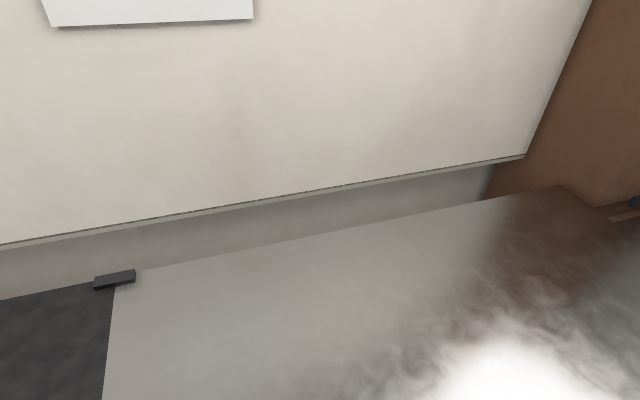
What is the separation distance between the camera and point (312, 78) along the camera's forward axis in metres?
0.86

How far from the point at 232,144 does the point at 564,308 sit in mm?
827

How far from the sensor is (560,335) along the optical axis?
2.436 ft

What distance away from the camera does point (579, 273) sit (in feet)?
2.87

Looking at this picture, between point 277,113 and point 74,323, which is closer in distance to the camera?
point 74,323

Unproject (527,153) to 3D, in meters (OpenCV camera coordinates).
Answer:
(0.705, -0.158, 1.262)

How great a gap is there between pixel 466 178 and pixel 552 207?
393 mm

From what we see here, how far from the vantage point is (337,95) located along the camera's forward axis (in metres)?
0.91

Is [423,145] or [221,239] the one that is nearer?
[423,145]

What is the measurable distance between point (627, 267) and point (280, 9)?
99.6 centimetres

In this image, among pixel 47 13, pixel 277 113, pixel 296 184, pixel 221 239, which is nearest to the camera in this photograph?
pixel 47 13

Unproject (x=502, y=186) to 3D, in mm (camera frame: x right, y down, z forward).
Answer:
(687, -51, 1397)

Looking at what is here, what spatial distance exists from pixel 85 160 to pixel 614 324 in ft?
3.84

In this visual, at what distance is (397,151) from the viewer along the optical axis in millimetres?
1079

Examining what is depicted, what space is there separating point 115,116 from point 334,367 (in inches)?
26.24

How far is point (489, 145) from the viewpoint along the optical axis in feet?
3.90

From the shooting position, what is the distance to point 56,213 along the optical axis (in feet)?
2.83

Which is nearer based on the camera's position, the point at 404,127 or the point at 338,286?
the point at 338,286

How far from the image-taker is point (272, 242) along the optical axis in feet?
4.29

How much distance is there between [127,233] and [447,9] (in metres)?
1.05

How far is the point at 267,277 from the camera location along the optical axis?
2.737 ft

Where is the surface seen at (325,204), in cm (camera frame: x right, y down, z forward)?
(1.9, 1.5, 128.0)

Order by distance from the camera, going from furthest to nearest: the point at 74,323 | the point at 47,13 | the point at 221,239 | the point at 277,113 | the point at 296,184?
1. the point at 221,239
2. the point at 296,184
3. the point at 277,113
4. the point at 74,323
5. the point at 47,13
